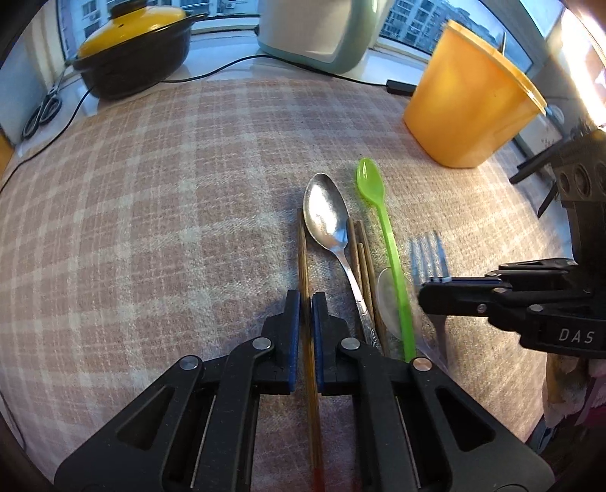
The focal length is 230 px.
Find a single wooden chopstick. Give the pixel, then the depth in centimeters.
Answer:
[302, 250], 13.8 centimeters

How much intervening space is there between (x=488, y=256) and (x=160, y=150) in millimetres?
310

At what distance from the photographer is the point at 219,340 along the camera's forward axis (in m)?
0.11

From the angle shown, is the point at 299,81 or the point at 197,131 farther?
the point at 299,81

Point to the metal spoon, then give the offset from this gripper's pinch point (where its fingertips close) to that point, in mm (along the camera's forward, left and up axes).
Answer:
(327, 216), offset (12, -15, 49)

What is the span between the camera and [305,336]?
0.379 feet

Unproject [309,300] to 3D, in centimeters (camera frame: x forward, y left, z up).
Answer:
(12.4, -0.4, -3.3)

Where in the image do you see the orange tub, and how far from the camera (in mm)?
(470, 114), 146 mm

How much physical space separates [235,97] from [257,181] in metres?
0.11

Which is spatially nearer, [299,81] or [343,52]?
[343,52]

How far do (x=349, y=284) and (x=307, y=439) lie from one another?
0.10 m

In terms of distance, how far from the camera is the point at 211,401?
63 millimetres

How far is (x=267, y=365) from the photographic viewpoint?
0.07 meters

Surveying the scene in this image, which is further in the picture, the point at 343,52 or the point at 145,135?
the point at 343,52

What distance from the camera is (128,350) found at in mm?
93

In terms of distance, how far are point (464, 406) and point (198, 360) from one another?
0.292 feet

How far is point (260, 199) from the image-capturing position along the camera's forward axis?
0.489 ft

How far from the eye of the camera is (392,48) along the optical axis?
38.3cm

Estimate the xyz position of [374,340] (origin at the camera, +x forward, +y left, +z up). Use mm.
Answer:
(117, -40, -56)

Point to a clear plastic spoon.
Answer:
(388, 299)

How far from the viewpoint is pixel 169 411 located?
4.3cm
